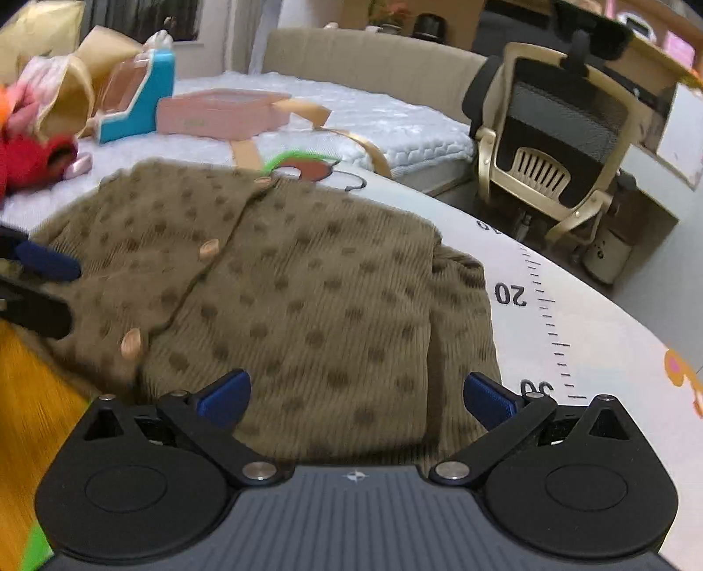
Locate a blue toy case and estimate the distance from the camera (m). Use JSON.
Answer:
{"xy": [145, 103], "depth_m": 0.440}

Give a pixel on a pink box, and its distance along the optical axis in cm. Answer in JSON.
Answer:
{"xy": [218, 112], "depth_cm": 44.1}

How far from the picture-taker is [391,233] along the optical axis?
0.220 metres

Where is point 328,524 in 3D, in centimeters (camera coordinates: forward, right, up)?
(4.0, -0.4, -3.4)

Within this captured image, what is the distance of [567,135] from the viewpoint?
0.773 m

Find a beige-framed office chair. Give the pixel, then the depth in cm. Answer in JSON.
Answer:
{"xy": [554, 145], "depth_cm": 81.8}

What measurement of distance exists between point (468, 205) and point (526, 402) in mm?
1280

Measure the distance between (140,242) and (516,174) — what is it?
105.5cm

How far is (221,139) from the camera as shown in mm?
462

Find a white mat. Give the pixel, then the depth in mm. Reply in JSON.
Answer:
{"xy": [571, 316], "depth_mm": 254}

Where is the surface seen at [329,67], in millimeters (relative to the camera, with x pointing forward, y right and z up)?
(1433, -142, 1230)

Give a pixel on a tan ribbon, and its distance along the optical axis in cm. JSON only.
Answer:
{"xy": [365, 147], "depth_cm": 54.9}

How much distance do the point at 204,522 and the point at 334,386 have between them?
105 mm

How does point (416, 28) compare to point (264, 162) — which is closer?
point (264, 162)

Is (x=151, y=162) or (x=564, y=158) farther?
(x=564, y=158)

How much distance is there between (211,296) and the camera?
0.168 meters

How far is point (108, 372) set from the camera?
0.124 m

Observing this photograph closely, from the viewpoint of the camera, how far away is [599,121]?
659 mm

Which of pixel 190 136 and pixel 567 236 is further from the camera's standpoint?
pixel 567 236

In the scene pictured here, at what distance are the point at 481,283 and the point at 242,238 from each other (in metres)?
0.175

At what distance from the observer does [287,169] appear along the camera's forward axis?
14.30 inches

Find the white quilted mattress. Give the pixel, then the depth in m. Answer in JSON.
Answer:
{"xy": [396, 128], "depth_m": 0.724}

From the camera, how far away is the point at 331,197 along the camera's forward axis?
0.794 feet
